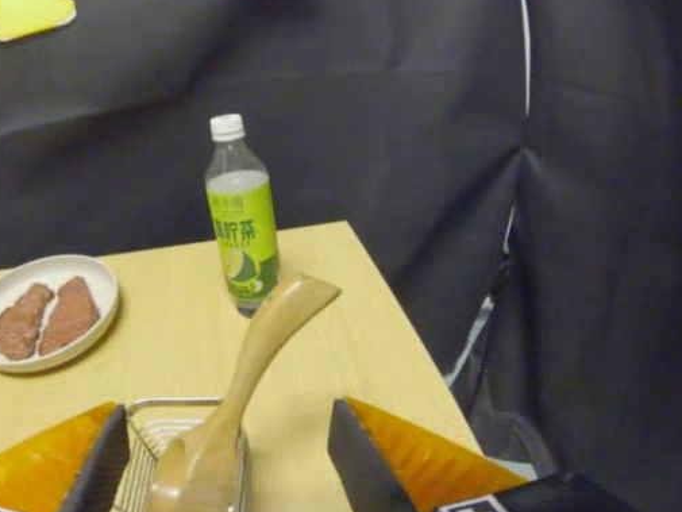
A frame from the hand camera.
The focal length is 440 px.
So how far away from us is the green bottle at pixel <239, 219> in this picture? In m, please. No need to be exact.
0.39m.
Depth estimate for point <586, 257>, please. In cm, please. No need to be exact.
68cm.
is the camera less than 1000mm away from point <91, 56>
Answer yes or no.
Yes.
